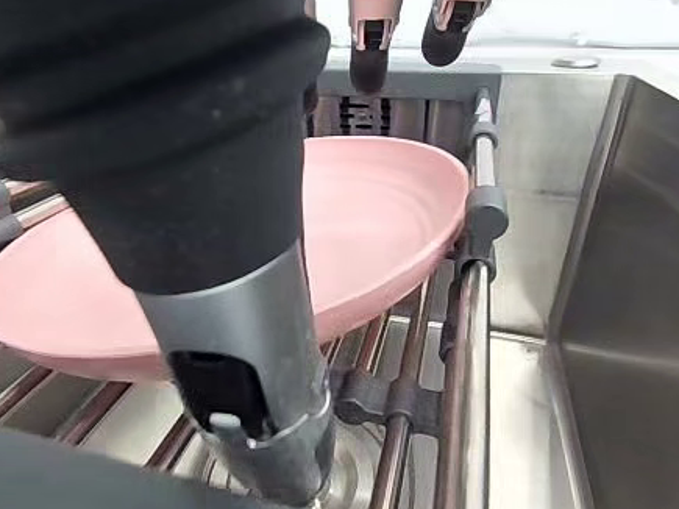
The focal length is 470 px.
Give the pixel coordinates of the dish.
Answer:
[322, 222]

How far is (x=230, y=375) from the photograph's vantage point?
0.229ft

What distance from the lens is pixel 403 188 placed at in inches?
9.28

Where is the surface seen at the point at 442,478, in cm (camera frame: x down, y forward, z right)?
(4.3, 9.5, 1.9)

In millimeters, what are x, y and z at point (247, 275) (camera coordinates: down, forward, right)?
(3, 62, -12)

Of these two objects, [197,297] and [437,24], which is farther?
[437,24]

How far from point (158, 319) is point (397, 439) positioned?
0.314 feet

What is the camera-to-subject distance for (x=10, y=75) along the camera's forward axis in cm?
4.2

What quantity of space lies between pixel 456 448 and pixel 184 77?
8.6 cm

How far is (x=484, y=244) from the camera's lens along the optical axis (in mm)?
155

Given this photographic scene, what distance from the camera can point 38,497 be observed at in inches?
1.76

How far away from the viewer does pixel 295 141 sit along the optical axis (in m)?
0.062

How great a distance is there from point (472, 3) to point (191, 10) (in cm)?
13.8

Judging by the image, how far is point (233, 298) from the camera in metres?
0.063

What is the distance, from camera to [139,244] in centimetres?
5.6

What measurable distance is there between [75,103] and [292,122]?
0.99 inches

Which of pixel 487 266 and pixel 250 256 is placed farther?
pixel 487 266

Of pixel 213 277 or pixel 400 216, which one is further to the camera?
pixel 400 216
